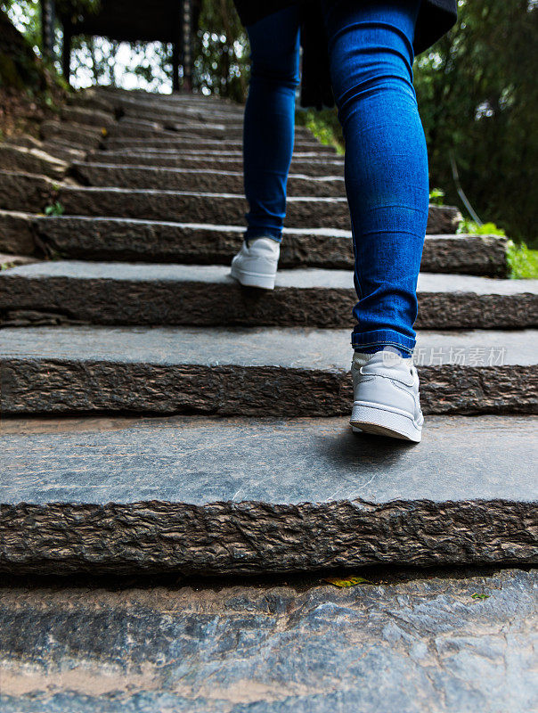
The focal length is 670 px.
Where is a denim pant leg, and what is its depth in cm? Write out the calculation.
Position in the image: (270, 120)
Opposite edges: (259, 236), (277, 12)
Apparent span = sqrt((277 - 259)**2 + (236 - 12)**2) = 225 px
Actual span ~ 39.1 cm
Depth = focal length * actual span / apparent span = 670 * 39.1 / 225 = 116.4 cm
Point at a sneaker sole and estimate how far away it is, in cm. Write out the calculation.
Position in the image: (385, 423)
Opposite edges: (351, 414), (421, 433)
Apparent span = sqrt((421 - 351)**2 + (433 - 414)**2) = 73 px
Actual span ~ 8.8 cm
Depth = focal length * actual span / apparent span = 670 * 8.8 / 73 = 80.8 cm
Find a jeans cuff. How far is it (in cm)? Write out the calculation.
Position in the image: (382, 340)
Opposite edges: (351, 338), (416, 342)
Apparent span = sqrt((416 - 351)**2 + (342 - 338)**2) = 65 px
Actual span ~ 7.8 cm
Depth = focal length * actual span / apparent span = 670 * 7.8 / 65 = 80.4 cm
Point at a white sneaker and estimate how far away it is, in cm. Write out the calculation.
Position in the image: (386, 396)
Opposite edges: (370, 354), (403, 439)
Apparent span = sqrt((403 - 370)**2 + (439 - 354)**2) = 91 px
Actual span ~ 11.0 cm
Depth = focal length * actual span / apparent span = 670 * 11.0 / 91 = 81.0 cm
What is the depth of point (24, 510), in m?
0.768
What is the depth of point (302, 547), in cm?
78.4
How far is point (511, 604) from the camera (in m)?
0.758
